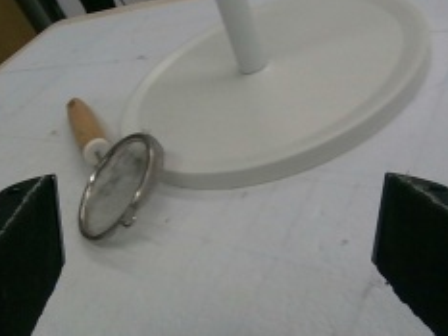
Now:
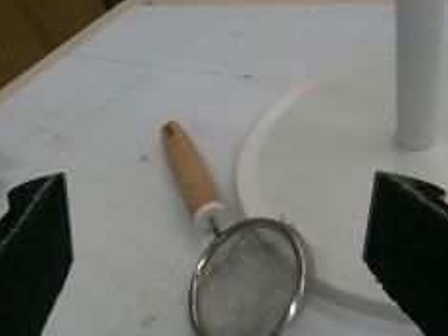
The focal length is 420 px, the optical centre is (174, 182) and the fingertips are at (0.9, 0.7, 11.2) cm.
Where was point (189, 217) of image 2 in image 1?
[82, 159]
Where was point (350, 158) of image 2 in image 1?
[207, 90]
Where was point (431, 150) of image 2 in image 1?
[263, 71]
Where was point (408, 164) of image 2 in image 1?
[246, 83]
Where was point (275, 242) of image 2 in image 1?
[142, 154]
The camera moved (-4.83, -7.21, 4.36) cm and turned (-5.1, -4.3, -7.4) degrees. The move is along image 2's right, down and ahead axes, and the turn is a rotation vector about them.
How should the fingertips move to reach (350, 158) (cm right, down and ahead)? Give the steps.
Match in image 1: (207, 90)
Lens distortion: small
Without the rotation = (207, 90) rotated by (5.1, 4.3, 7.4) degrees = (255, 56)
Shift in y = 56 - 158 = -102 px
Pixels from centre = 56 - 182 = -126 px
Depth = (focal length * move down - pixels from centre * move ahead) / shift = (420 * (-7.21) - (-126) * 4.36) / (-102) = (-3028.2 - (-549.36)) / (-102) = -2478.84 / (-102) = 24.3 cm
Right of the camera = (x - centre x) * depth / focal length = (350 - 174) * 24.3 / 420 = 10.2 cm
Down from the camera = (y - centre y) * depth / focal length = (158 - 182) * 24.3 / 420 = -1.4 cm
From the fingertips = (right, down, depth) - fingertips = (10.2, -1.4, 24.3) - (0.9, 0.7, 11.2) = (9.3, -2.1, 13.1) cm
Between the fingers? no
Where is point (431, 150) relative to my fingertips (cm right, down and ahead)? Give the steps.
Match in image 1: (263, 71)
Lens distortion: small
Without the rotation = (263, 71) rotated by (5.1, 4.3, 7.4) degrees = (316, 43)
Shift in x = 316 - 431 = -115 px
Pixels from centre = 316 - 174 = 142 px
Depth = (focal length * move right - pixels from centre * move ahead) / shift = (420 * (-4.83) - 142 * 4.36) / (-115) = (-2028.6 - 619.12) / (-115) = -2647.72 / (-115) = 23.0 cm
Right of the camera = (x - centre x) * depth / focal length = (431 - 174) * 23.0 / 420 = 14.1 cm
Down from the camera = (y - centre y) * depth / focal length = (150 - 182) * 23.0 / 420 = -1.8 cm
From the fingertips = (right, down, depth) - fingertips = (14.1, -1.8, 23.0) - (0.9, 0.7, 11.2) = (13.2, -2.5, 11.8) cm
Between the fingers? no
